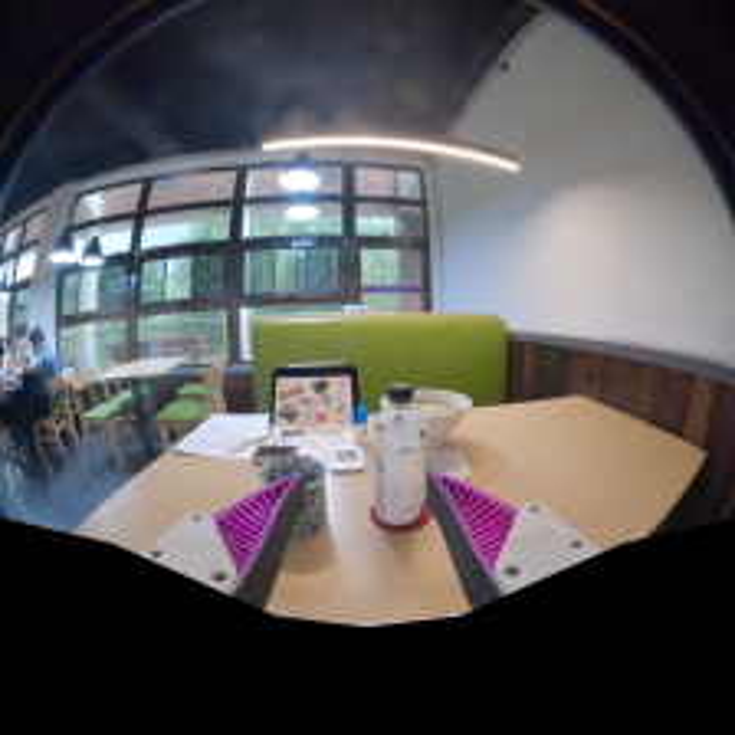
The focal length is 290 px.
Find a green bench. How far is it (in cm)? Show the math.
Location: (388, 352)
Opposite edges: (380, 313), (380, 395)
Apparent size = 395 - 313 = 82 px
Actual size: about 40.1 cm
Depth = focal length * actual size / apparent size = 290 * 40.1 / 82 = 141.8 cm
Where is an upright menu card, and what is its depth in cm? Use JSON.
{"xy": [313, 401], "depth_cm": 80.2}
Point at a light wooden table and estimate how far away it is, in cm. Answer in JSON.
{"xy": [559, 461], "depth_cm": 47.5}
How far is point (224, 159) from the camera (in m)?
2.429
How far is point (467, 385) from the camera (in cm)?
151.8
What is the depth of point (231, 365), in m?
2.867
